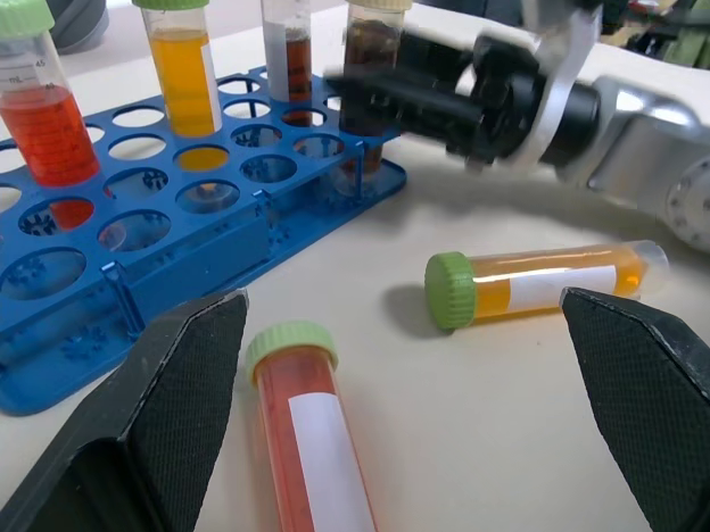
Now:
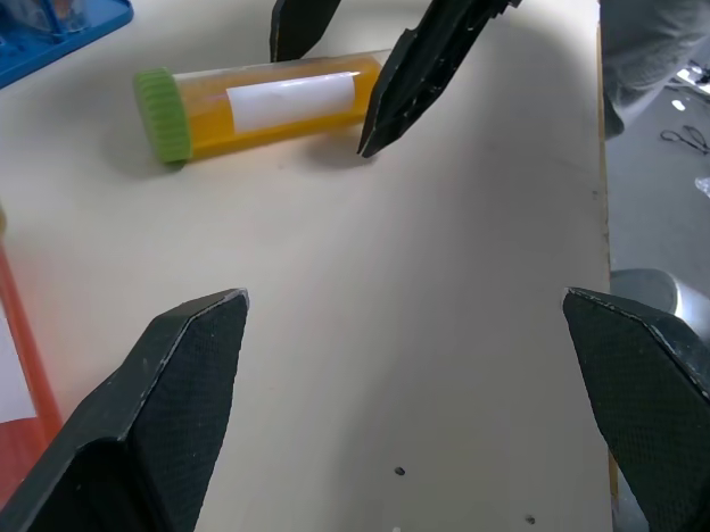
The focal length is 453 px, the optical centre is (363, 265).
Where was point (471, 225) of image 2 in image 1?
out of view
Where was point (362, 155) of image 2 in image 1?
hidden
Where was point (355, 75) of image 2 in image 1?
[617, 267]
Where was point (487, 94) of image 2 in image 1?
out of view
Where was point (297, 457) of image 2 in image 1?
out of view
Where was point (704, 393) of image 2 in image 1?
on the gripper
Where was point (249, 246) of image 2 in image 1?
[515, 422]
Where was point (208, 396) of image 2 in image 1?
on the gripper
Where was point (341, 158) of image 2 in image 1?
hidden
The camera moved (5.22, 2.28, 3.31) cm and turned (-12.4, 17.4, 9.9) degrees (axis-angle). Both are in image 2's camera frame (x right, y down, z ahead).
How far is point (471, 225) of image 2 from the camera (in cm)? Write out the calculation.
Match in image 1: out of view, so can't triangulate
Depth by eye ~ 19.2 cm
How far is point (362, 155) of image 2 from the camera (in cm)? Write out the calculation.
Match in image 1: hidden, so can't triangulate
Depth by eye ~ 20.3 cm
